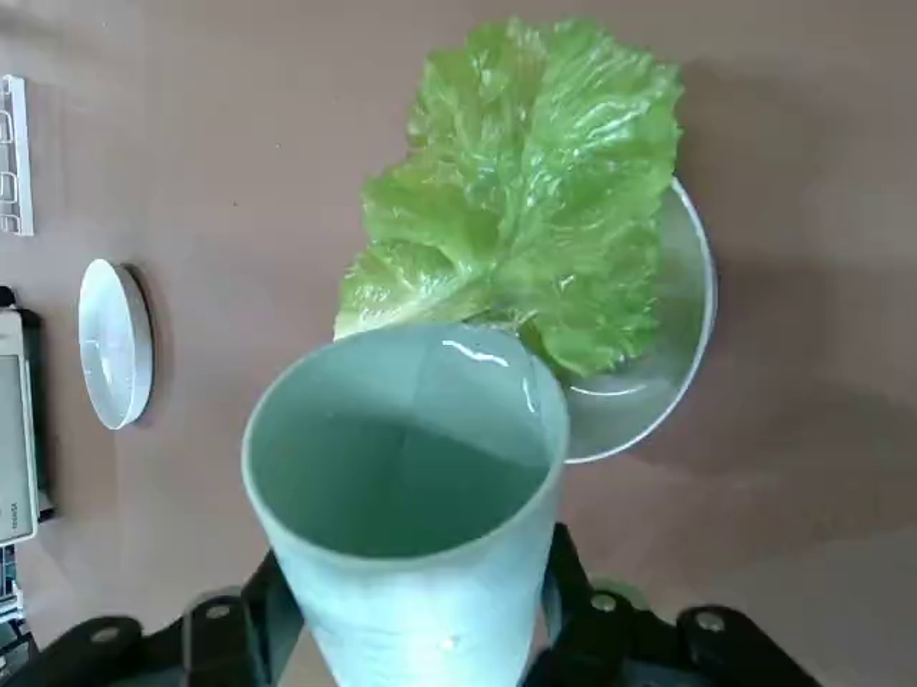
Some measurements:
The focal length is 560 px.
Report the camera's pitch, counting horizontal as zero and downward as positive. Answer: 49 degrees
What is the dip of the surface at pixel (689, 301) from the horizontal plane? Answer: 16 degrees
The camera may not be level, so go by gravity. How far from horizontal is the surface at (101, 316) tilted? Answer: 13 degrees
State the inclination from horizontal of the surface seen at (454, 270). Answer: 37 degrees
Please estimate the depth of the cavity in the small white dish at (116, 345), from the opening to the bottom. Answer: 1.4 centimetres
